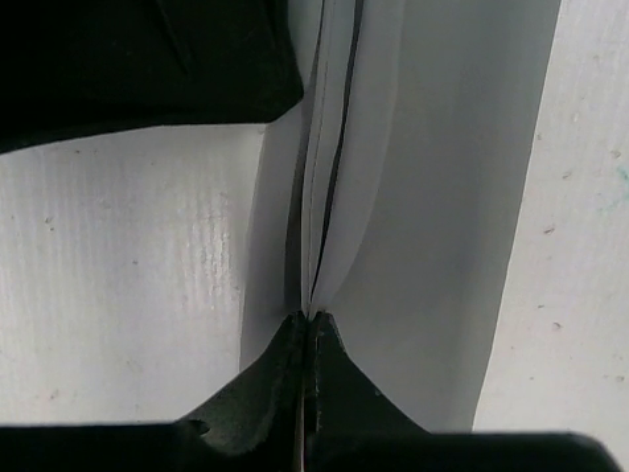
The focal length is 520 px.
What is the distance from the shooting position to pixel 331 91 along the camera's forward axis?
0.14m

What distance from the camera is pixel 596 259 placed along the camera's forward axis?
0.16 metres

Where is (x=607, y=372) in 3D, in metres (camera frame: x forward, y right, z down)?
(0.181, 0.107, 0.050)

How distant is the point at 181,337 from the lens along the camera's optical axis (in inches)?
6.74

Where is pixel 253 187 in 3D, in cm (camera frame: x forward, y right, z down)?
(15.3, -1.8, -1.4)

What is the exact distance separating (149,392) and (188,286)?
4.4 centimetres

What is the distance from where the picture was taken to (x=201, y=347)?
0.17m

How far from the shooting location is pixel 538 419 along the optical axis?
0.19 meters

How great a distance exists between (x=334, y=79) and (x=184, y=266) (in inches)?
2.85

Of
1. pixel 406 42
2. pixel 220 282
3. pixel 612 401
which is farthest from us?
pixel 612 401

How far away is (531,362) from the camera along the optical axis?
0.18m

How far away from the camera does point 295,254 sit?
16.0 centimetres

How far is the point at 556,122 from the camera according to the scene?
5.79 inches

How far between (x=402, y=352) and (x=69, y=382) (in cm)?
11.3

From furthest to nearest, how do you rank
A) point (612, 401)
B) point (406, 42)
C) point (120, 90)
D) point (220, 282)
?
point (612, 401) → point (220, 282) → point (406, 42) → point (120, 90)

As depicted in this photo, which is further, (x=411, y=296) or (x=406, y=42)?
(x=411, y=296)

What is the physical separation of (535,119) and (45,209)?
0.15 m

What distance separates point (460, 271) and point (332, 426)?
0.335ft

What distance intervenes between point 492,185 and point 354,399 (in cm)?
9.3

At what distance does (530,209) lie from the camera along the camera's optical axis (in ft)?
0.52

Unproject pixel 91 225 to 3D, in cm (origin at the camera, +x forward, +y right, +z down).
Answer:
(15.6, -6.6, -0.3)

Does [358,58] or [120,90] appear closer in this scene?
[120,90]

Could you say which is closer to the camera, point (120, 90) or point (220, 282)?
point (120, 90)
